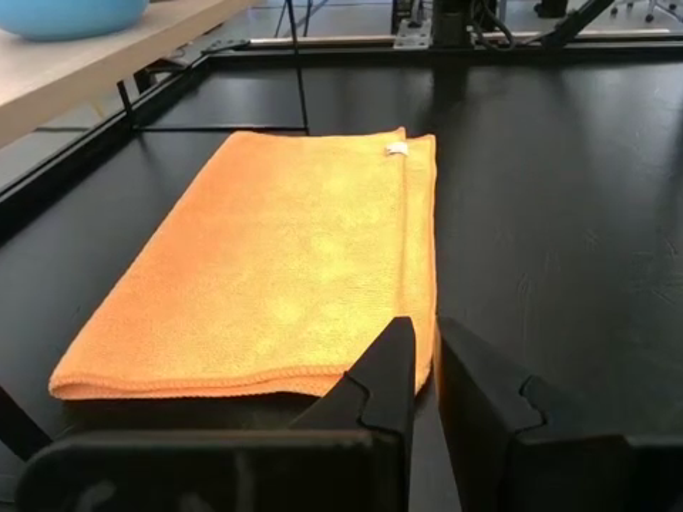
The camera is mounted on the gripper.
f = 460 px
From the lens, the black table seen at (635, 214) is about 31.9 cm away.
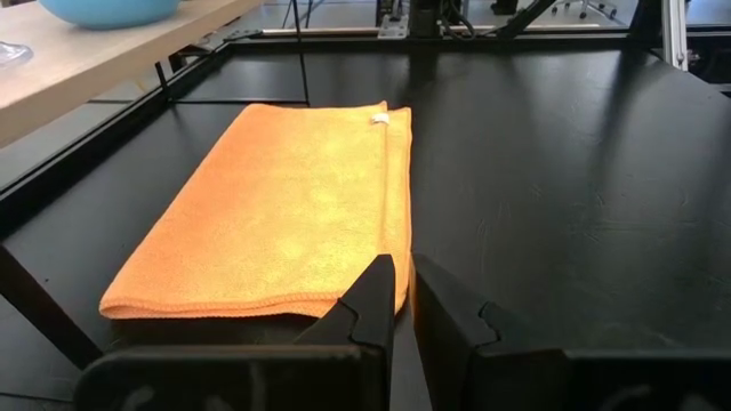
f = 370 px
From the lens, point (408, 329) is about 21.6 cm away.
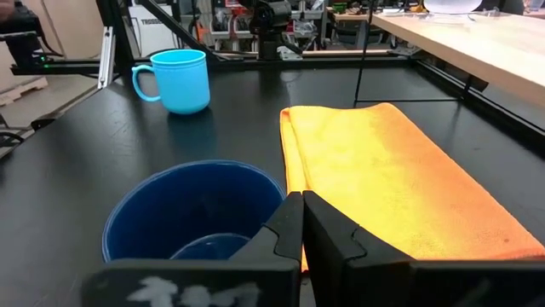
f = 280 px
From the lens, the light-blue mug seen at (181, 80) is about 43.6 cm away.
